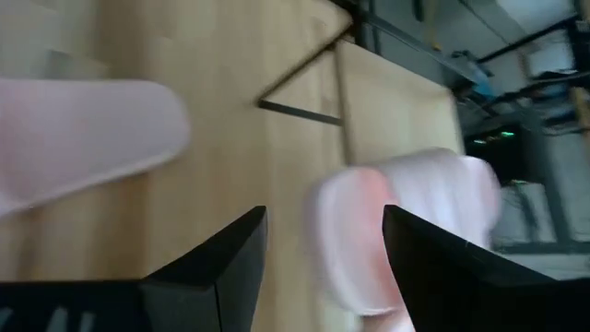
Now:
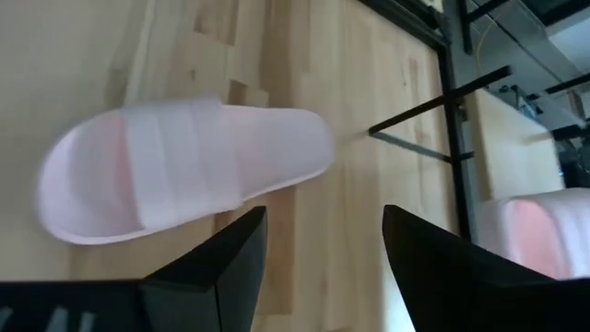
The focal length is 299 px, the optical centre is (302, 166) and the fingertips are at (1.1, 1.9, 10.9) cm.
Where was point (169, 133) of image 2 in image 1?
out of view
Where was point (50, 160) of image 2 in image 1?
out of view
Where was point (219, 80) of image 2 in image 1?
[33, 51]
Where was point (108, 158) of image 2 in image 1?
out of view
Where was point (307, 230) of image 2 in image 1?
[165, 221]
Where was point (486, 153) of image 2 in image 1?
[349, 116]
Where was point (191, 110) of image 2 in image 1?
out of view
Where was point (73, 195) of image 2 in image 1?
out of view
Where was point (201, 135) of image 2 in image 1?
out of view
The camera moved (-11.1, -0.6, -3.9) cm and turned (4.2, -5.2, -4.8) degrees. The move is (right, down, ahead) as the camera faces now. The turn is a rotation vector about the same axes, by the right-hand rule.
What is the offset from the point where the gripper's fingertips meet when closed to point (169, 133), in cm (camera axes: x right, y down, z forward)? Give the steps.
Match in image 1: out of view, so can't triangulate
Depth by eye ~ 21.0 cm
Right of the camera = (x - centre x) * depth / focal length = (169 - 302) * 21.0 / 299 = -9.3 cm
Down from the camera = (y - centre y) * depth / focal length = (133 - 166) * 21.0 / 299 = -2.3 cm
From the fingertips = (right, down, depth) - fingertips = (-9.3, -2.3, 21.0) - (1.1, 1.9, 10.9) = (-10.4, -4.2, 10.1) cm
Would the fingertips close on that exact spot? no
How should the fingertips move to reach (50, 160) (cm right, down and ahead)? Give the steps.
Match in image 1: out of view, so can't triangulate
Depth by eye ~ 18.8 cm
Right of the camera ~ -16.1 cm
Down from the camera ~ -0.4 cm
From the fingertips = (right, down, depth) - fingertips = (-16.1, -0.4, 18.8) - (1.1, 1.9, 10.9) = (-17.2, -2.3, 7.9) cm
Would the fingertips close on that exact spot? no
